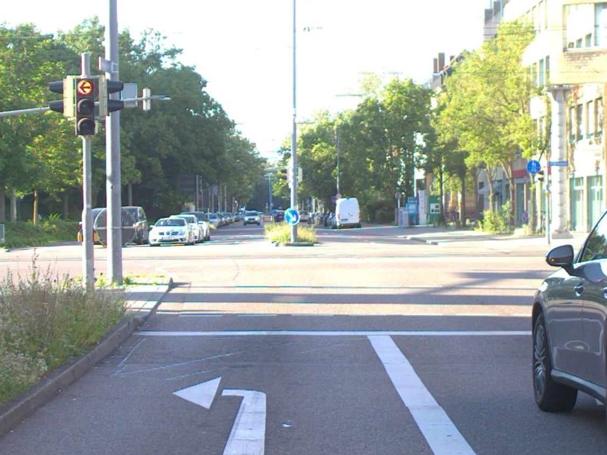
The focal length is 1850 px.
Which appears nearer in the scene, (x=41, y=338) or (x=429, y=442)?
(x=429, y=442)

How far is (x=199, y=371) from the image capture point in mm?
16395

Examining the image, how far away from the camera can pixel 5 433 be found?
445 inches

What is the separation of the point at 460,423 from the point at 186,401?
7.71 feet

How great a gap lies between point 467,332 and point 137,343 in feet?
13.5

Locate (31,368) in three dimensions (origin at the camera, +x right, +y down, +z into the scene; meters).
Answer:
(-1.91, 0.99, 12.96)

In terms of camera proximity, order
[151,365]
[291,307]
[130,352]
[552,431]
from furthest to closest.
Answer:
[291,307], [130,352], [151,365], [552,431]

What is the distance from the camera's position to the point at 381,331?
21206 millimetres

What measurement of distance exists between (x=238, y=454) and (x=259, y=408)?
8.30ft

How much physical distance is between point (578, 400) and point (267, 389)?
284cm

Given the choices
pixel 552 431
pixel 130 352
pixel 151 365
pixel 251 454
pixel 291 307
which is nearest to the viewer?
pixel 251 454

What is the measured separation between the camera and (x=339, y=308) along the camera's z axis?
81.7 feet

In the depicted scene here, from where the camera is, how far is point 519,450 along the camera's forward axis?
11.3 meters

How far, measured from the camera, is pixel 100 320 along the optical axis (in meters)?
17.4

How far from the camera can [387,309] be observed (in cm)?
2440

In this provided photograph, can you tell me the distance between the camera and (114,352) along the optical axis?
17.3 meters

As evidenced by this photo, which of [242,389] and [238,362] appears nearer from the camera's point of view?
[242,389]

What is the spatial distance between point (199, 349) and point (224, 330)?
283cm

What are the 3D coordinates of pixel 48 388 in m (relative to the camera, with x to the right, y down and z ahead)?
(-1.88, 1.18, 13.65)

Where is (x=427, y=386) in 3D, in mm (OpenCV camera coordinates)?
(1021, 1300, 15233)

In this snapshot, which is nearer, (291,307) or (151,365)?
(151,365)

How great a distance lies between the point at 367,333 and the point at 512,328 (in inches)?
74.7

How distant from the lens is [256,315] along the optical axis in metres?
23.4
